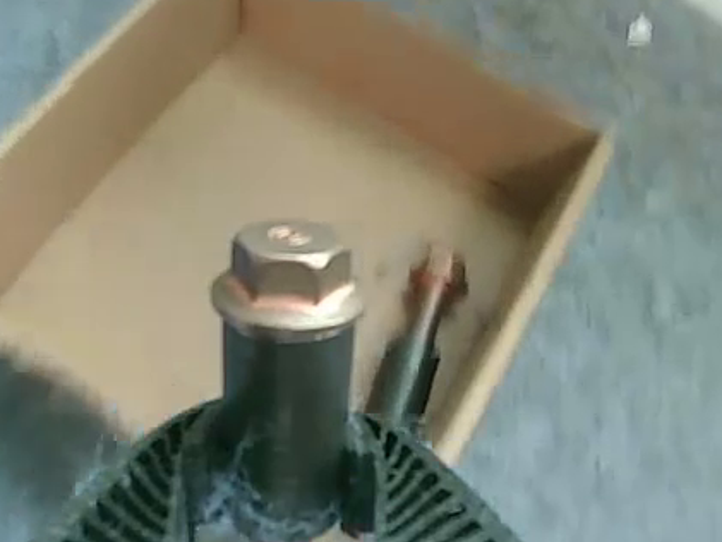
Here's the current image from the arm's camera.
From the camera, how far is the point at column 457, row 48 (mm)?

253 mm

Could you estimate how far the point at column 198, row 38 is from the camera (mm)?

276 mm

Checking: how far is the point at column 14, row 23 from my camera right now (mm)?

295 mm

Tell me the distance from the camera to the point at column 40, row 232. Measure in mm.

249 mm

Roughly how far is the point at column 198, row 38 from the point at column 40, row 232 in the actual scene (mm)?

89 mm

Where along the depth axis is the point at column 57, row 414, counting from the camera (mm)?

234 mm

